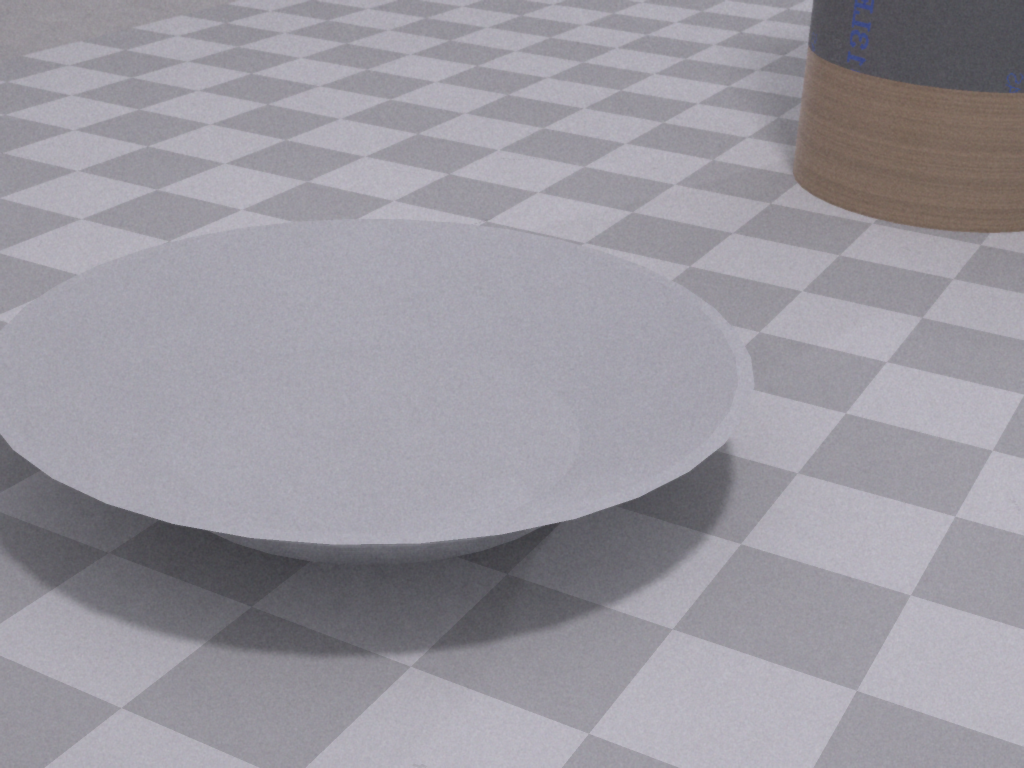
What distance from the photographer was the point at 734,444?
0.298m

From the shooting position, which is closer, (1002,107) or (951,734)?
(951,734)

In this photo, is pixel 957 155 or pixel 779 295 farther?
pixel 957 155

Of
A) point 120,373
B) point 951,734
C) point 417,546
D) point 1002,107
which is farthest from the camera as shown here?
point 1002,107

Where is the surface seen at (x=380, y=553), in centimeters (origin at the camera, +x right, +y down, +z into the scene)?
(-2.2, 2.8, 24.4)

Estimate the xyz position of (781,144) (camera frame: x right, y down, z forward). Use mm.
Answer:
(89, -79, 491)

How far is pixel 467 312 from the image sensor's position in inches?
13.01

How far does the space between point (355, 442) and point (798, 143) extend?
0.223 metres

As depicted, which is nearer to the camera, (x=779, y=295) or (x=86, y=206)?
(x=779, y=295)

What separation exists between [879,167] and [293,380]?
0.645 ft

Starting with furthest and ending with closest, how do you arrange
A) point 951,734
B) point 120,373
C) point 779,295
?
point 779,295 → point 120,373 → point 951,734

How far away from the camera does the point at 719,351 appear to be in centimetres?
28.9

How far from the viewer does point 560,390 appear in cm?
30.7

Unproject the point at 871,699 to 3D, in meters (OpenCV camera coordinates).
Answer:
(0.054, 0.048, 0.225)

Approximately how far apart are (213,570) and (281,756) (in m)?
0.050

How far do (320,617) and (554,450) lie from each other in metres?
0.065

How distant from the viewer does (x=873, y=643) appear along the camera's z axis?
0.238m

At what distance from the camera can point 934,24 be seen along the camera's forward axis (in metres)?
0.398

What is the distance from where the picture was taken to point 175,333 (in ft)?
1.020

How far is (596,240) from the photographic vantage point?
15.84 inches

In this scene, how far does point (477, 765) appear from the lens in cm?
20.8

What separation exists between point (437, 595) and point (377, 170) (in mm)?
230

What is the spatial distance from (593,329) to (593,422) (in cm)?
3.1
